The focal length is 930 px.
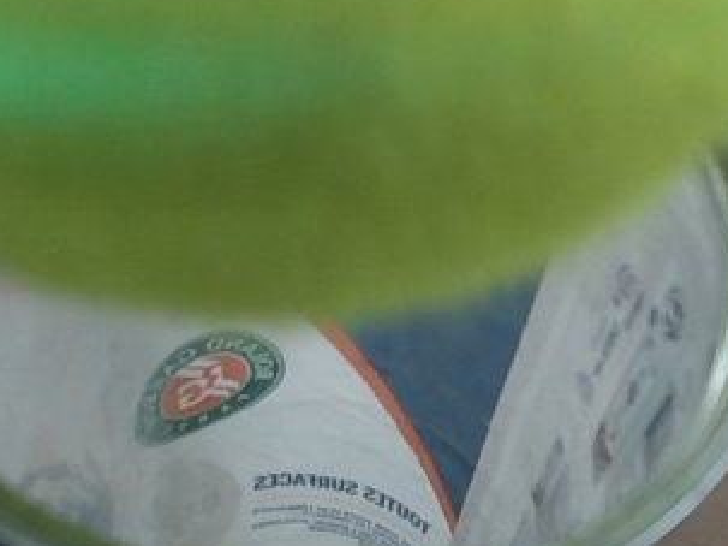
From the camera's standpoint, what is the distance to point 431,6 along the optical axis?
0.08 m

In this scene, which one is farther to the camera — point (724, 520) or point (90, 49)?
point (724, 520)

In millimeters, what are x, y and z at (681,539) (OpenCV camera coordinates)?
(92, 77, 272)

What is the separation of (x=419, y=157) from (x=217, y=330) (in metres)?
0.08

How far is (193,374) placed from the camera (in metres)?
0.16

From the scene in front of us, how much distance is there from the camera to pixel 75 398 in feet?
0.47

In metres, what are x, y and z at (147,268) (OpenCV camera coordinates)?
(-0.019, -0.001, 0.084)

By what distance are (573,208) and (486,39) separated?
21 mm

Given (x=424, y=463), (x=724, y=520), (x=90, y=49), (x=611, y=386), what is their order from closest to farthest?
(x=90, y=49) → (x=611, y=386) → (x=424, y=463) → (x=724, y=520)

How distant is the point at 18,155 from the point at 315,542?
127 millimetres

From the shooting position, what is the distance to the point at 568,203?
0.09 meters

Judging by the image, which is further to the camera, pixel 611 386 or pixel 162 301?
pixel 611 386

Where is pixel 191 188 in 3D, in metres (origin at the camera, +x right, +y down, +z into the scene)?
(-0.015, -0.007, 0.078)

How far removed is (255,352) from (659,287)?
68 millimetres

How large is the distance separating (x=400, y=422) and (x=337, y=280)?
0.09m

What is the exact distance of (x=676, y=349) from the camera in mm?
133

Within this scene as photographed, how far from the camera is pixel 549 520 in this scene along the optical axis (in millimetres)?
166

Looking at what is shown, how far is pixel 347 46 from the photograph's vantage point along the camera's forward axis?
3.06 inches

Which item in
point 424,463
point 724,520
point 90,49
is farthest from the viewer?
point 724,520

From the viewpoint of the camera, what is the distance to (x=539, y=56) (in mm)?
81

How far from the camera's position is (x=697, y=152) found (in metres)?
0.09

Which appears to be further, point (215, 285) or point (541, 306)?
point (541, 306)
